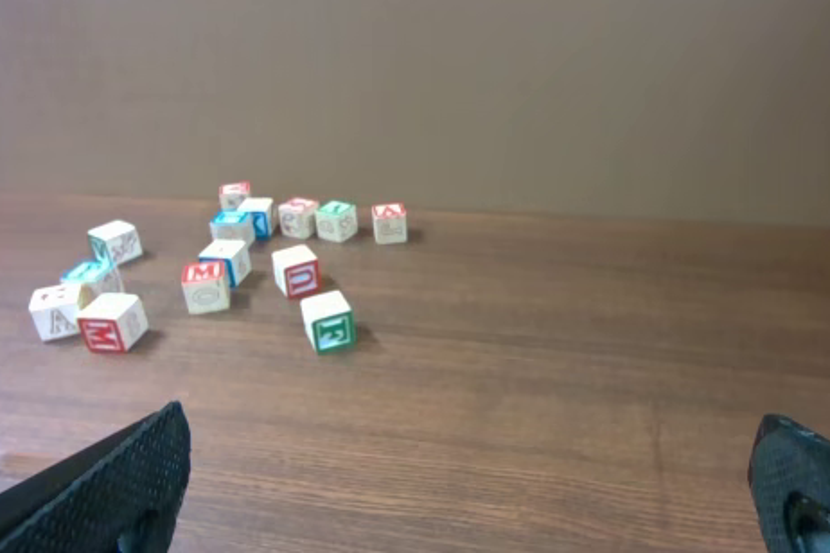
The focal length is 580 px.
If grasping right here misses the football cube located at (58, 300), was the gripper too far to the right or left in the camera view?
right
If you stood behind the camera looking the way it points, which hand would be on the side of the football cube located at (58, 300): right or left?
left
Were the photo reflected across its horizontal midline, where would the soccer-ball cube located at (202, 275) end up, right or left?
left
